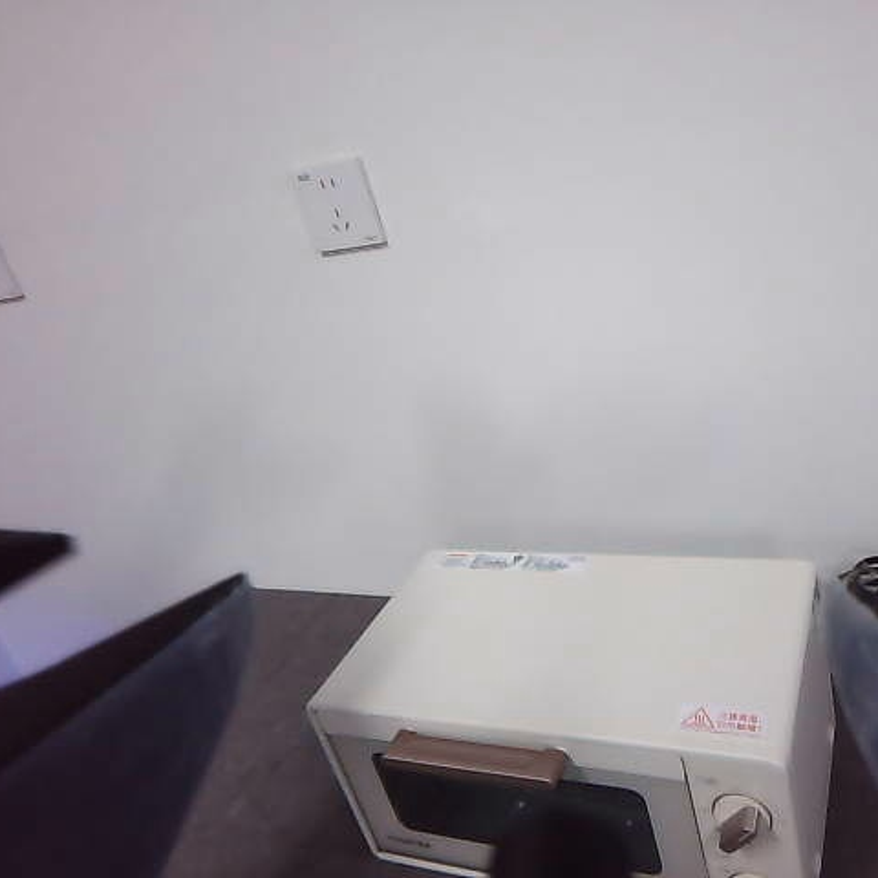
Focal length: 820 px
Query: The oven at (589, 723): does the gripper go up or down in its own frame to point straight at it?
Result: down
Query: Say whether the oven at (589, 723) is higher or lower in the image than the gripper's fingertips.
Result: lower
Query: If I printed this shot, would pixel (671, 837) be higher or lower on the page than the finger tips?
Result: lower
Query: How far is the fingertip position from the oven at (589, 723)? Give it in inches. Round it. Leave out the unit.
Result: 18
